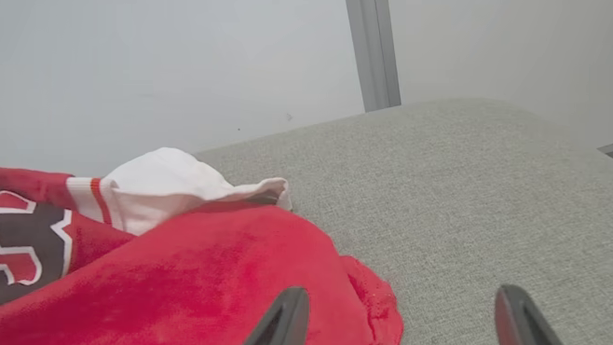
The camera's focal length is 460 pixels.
distance from camera to point 524,309 = 8.5 centimeters
nearer item, point 63,238 vs point 369,217 = point 63,238
point 483,189 depth (from camera) = 28.8 centimeters
depth at point 412,162 = 33.7 centimeters
depth of point 284,146 = 40.5 centimeters
